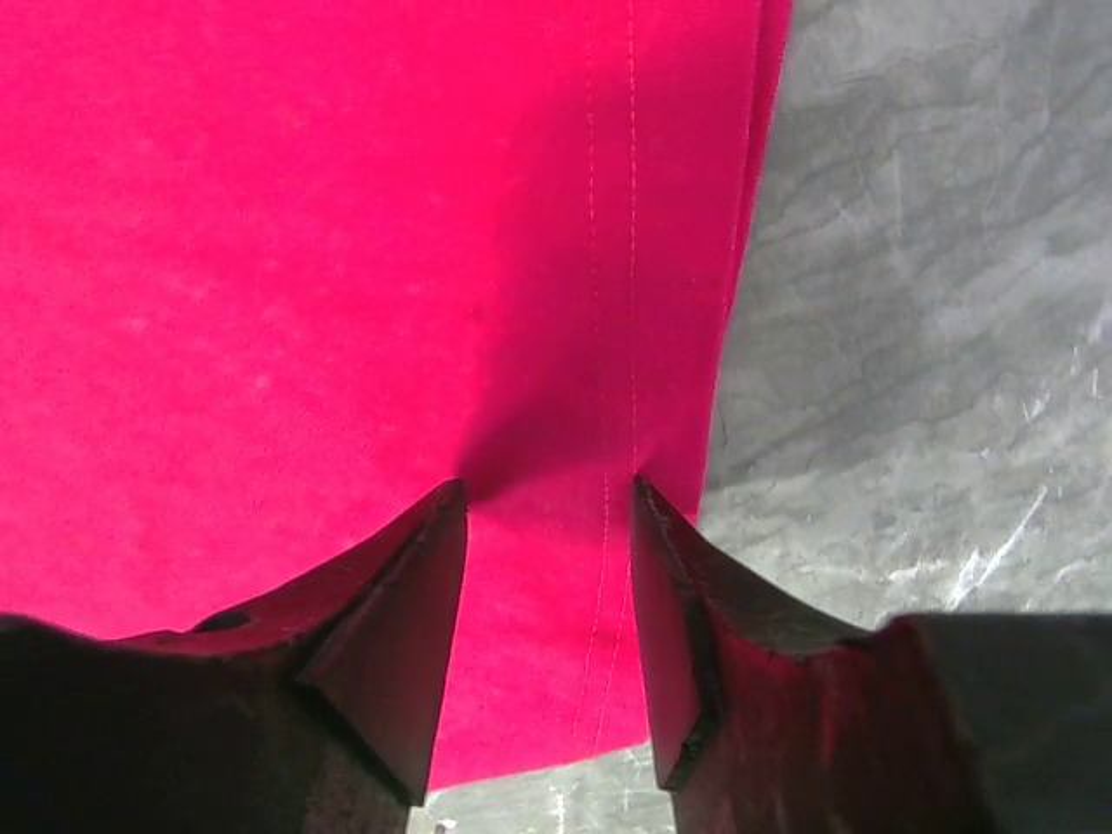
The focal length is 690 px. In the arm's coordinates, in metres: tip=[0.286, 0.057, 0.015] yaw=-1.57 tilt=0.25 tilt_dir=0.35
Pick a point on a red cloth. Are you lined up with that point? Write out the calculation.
Red cloth: pixel (341, 256)
Going straight down, the gripper lands at: (545, 498)
Offset right in the picture ≈ -0.035 m
Offset up in the picture ≈ 0.055 m
Picture right, in the arm's axes = (cos(yaw), sin(yaw)) = (cos(-1.57), sin(-1.57)) = (0.001, -1.000)
Picture up, in the arm's axes = (-sin(yaw), cos(yaw)) = (1.000, 0.001)
Move = offset right × picture right + offset up × picture up = -0.035 × (0.001, -1.000) + 0.055 × (1.000, 0.001) = (0.055, 0.035) m
Goal = tip + move = (0.286, 0.057) + (0.055, 0.035) = (0.341, 0.092) m
Length of the move = √(0.055² + 0.035²) = 0.065 m
Lined up (within 0.02 m)? 0.065 ≥ 0.02, so no
